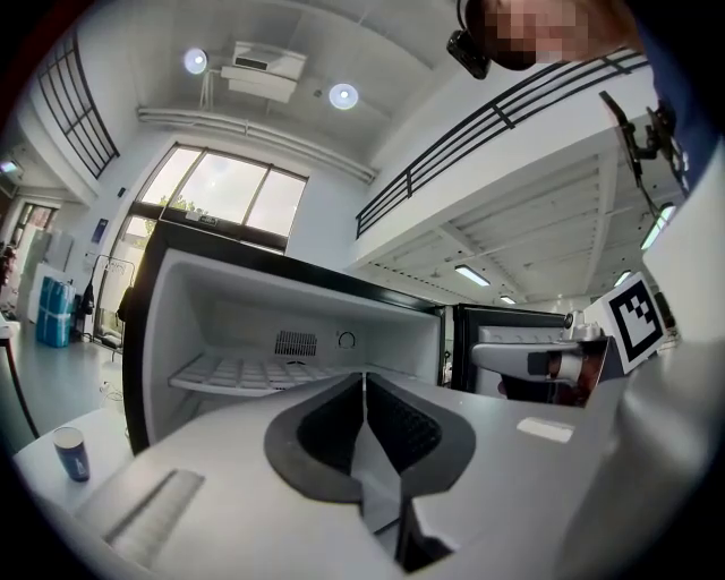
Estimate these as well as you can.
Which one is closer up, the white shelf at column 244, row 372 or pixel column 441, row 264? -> The white shelf at column 244, row 372.
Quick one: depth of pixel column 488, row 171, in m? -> 1.19 meters.
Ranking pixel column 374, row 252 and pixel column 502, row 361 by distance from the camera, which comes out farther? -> Pixel column 374, row 252.
